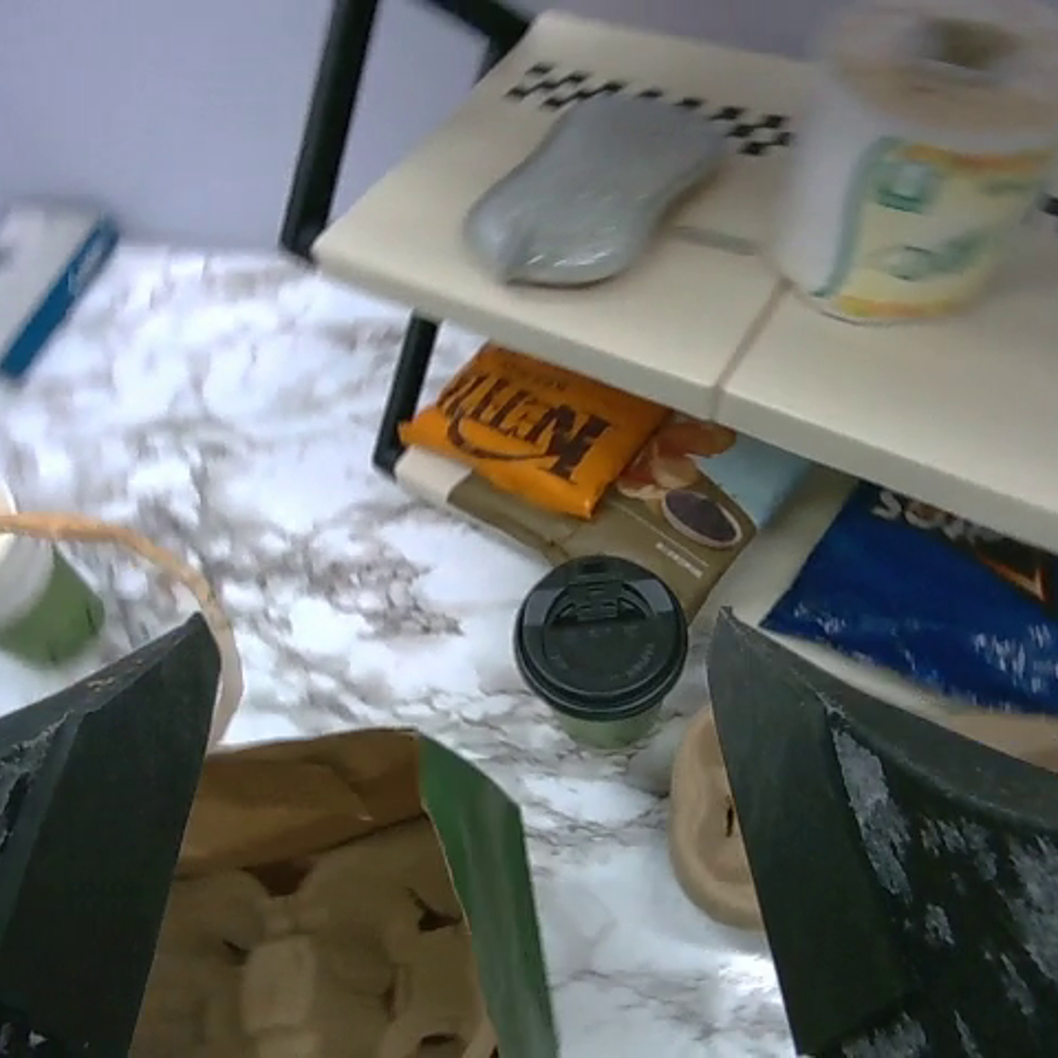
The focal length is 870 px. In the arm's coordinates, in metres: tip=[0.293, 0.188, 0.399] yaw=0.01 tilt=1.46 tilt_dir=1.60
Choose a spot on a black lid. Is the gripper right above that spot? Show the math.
Black lid: pixel (600, 627)
Where the gripper would land: (578, 964)
Offset right in the picture ~ 0.025 m
Offset up in the picture ~ 0.142 m
Picture right, in the arm's axes = (cos(yaw), sin(yaw)) = (cos(0.01), sin(0.01)) = (1.000, 0.010)
Picture up, in the arm's axes = (-sin(yaw), cos(yaw)) = (-0.010, 1.000)
Move = offset right * picture right + offset up * picture up = 0.025 * (1.000, 0.010) + 0.142 * (-0.010, 1.000) = (0.024, 0.142) m
Target = tip + move = (0.293, 0.188) + (0.024, 0.142) = (0.317, 0.330) m
Length of the move = sqrt(0.024**2 + 0.142**2) = 0.144 m
Lined up (within 0.02 m)? 0.144 >= 0.02, so no
